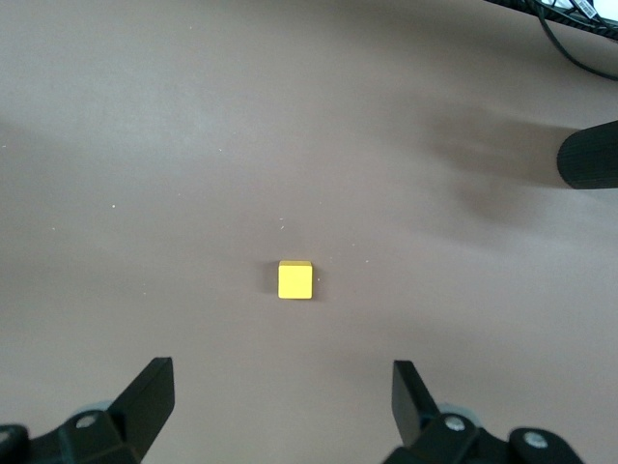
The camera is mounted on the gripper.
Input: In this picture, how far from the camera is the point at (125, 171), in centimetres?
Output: Roughly 58.7 cm.
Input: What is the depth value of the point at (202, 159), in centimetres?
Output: Roughly 58.9 cm from the viewpoint.
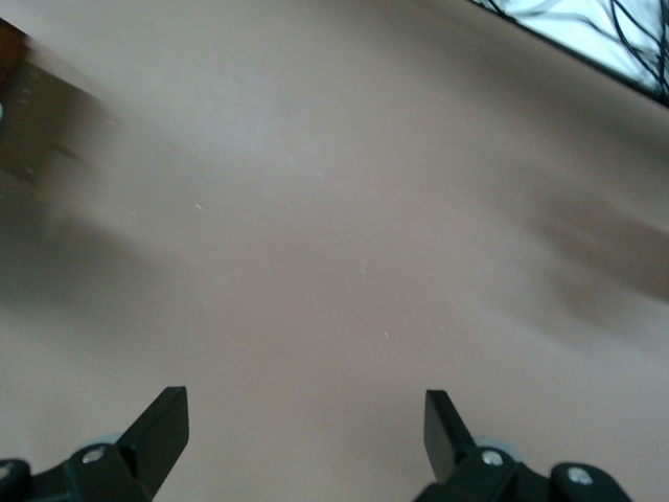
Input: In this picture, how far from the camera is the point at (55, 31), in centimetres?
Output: Roughly 62.1 cm.
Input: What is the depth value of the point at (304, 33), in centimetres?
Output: Roughly 60.8 cm from the viewpoint.
